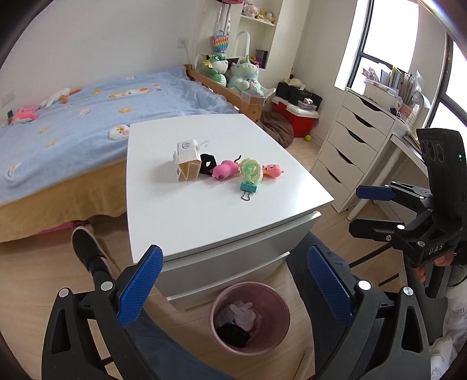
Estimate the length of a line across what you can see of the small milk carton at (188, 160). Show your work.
Physical span ≈ 3.8 cm
Edge pixels: (175, 162), (200, 159)
Span in pixels = √((200 - 175)² + (162 - 159)²) = 25 px
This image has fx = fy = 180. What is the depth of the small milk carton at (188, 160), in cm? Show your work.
Distance = focal length · physical span / span in pixels = 180 · 3.8 / 25 = 27.4 cm
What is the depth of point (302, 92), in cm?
135.5
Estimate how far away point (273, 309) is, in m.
0.458
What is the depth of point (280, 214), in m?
0.266
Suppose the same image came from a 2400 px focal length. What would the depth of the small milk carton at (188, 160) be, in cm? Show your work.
Distance = focal length · physical span / span in pixels = 2400 · 3.8 / 25 = 364.8 cm
